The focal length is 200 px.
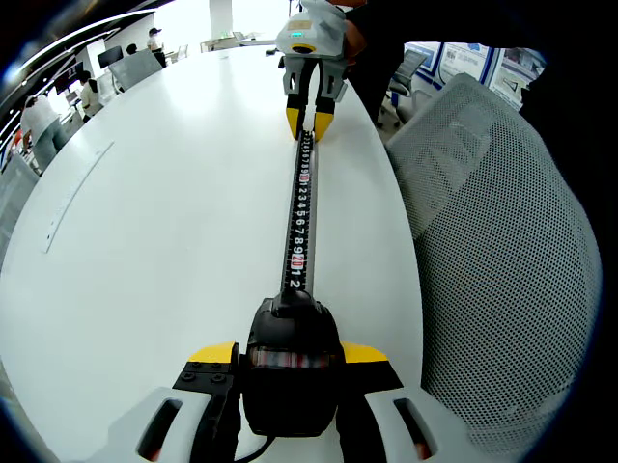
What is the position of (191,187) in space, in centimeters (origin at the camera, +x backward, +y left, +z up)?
(-22.0, 13.3, 7.0)

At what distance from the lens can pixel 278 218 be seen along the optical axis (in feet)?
0.669

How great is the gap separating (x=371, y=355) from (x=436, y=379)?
143 millimetres

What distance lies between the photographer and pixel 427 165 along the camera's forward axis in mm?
234

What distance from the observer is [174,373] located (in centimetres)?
12.7

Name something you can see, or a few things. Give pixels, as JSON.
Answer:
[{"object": "mesh chair", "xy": [492, 242]}]

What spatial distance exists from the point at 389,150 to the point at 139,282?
0.405 meters

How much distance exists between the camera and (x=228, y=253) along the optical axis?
184 millimetres

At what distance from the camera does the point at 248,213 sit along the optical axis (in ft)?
0.674

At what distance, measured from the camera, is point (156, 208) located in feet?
0.669

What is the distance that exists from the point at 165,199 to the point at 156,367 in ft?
0.627

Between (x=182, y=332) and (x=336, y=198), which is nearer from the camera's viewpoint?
(x=182, y=332)

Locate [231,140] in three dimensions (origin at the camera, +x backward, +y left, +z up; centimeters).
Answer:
(-26.6, 10.2, 15.5)

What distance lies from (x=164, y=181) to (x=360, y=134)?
305mm

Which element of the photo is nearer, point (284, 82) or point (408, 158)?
point (284, 82)

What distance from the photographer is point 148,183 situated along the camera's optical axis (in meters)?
0.224

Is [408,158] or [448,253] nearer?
[448,253]

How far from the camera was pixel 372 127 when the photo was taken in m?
0.307
